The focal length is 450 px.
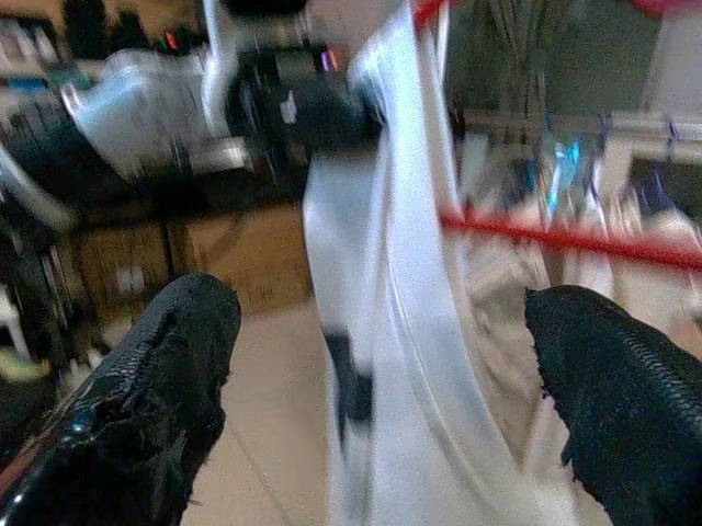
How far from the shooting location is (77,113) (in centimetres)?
26.2

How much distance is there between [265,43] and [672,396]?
0.738ft

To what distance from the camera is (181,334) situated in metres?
0.075

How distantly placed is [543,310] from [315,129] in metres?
0.128

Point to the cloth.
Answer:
(384,274)

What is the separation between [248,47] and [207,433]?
0.659 feet

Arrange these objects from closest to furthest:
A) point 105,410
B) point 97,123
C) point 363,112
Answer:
point 105,410, point 363,112, point 97,123

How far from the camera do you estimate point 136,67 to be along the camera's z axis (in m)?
0.259

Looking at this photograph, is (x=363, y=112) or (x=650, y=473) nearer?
(x=650, y=473)

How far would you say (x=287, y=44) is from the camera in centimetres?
22.7

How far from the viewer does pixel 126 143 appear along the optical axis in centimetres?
27.1

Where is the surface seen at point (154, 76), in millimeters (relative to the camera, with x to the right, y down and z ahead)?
(-114, -108, 260)

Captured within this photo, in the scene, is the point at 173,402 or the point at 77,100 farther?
the point at 77,100

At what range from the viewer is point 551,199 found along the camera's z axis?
2.151 ft

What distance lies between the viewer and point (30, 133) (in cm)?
26.0

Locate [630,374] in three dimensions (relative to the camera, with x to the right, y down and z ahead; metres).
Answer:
(0.044, 0.018, 0.069)

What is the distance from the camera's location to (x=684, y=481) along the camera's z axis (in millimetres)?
57

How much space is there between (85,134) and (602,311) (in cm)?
28.6
